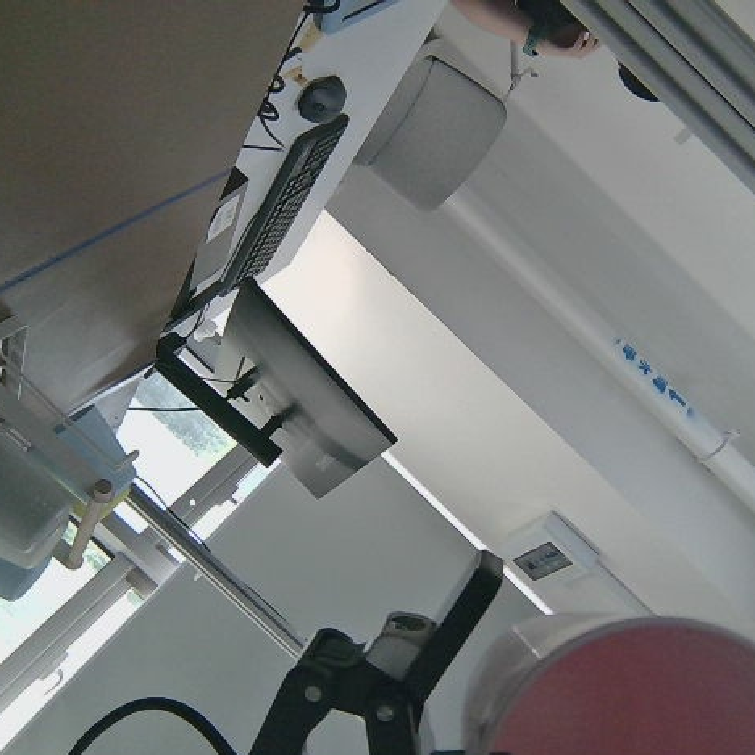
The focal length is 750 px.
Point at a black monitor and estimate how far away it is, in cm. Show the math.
Location: (276, 396)
Edges: (221, 342), (346, 479)
Size in the image = sqrt((346 - 221)**2 + (479 - 342)**2) = 185 px
Actual size ~ 31.1 cm
Distance from the camera = focal length * actual size / size in the image = 750 * 31.1 / 185 = 126.1 cm
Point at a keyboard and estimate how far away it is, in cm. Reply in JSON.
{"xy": [312, 149], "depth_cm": 125.0}
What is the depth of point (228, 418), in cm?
124.8
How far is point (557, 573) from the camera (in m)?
2.797
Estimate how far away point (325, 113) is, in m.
1.126
